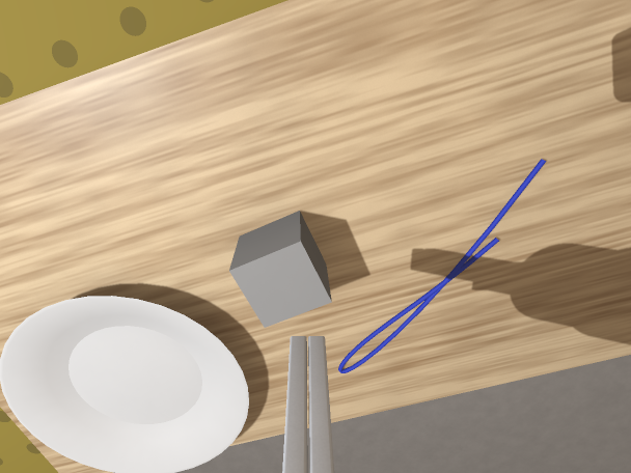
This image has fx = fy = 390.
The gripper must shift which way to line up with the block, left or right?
left
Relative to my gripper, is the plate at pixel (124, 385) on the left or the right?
left
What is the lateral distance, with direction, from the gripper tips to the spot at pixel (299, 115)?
0.6 centimeters to the left
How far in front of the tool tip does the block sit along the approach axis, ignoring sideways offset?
7.4 centimeters
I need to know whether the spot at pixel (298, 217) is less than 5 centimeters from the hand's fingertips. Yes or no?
no
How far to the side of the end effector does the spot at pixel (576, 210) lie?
20.0 centimeters to the right
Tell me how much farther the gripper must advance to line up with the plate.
12.2 centimeters
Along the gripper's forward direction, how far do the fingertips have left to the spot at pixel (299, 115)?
12.1 centimeters
